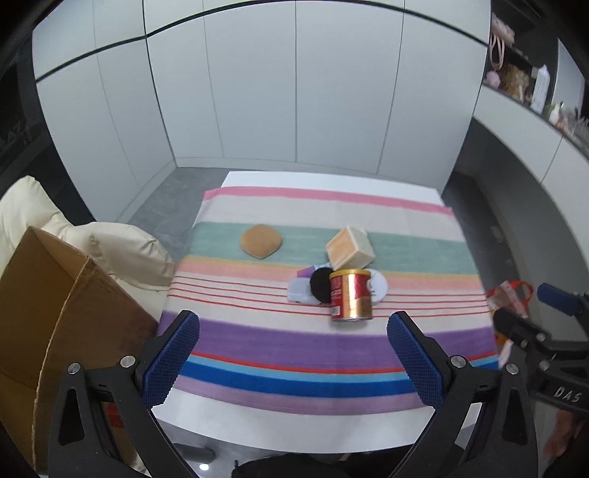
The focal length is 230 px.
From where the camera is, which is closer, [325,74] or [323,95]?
[325,74]

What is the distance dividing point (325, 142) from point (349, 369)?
1.12m

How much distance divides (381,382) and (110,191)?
1.38 metres

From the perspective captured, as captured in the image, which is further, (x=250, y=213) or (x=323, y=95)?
(x=323, y=95)

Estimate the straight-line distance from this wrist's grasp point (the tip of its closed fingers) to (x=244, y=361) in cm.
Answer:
18.4

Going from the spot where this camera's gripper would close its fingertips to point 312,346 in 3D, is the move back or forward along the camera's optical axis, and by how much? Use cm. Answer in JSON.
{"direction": "forward", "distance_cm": 14.6}

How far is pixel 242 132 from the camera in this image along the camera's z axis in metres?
1.15

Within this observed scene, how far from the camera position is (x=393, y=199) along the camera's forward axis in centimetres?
46.4

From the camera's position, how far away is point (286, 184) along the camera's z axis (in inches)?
19.48

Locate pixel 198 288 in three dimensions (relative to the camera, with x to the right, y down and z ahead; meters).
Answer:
(-0.147, 0.064, 0.329)

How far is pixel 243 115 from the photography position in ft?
3.49

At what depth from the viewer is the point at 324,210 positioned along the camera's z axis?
0.44 metres

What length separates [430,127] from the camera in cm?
85.4

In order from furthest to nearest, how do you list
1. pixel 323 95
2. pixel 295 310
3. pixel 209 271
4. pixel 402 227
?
pixel 323 95, pixel 402 227, pixel 209 271, pixel 295 310

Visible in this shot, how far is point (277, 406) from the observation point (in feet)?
0.74

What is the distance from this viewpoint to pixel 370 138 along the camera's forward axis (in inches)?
39.92

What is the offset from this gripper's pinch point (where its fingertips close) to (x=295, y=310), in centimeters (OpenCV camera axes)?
(0.4, 5.3, 17.9)

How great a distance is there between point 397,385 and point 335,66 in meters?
1.14

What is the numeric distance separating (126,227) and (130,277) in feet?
0.34

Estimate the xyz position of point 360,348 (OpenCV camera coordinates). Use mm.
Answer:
(92, 134, 273)

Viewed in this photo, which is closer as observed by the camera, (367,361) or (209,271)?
(367,361)

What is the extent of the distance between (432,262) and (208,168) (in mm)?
1430

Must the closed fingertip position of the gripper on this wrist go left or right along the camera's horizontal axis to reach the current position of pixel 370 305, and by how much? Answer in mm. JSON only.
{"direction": "right", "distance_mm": 96}

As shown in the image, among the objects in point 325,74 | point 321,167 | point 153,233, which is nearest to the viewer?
point 325,74

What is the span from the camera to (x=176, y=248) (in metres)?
0.97

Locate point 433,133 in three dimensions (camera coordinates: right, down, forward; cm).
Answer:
(71.7, -58.2, 87.4)

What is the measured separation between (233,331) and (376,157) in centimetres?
113.9
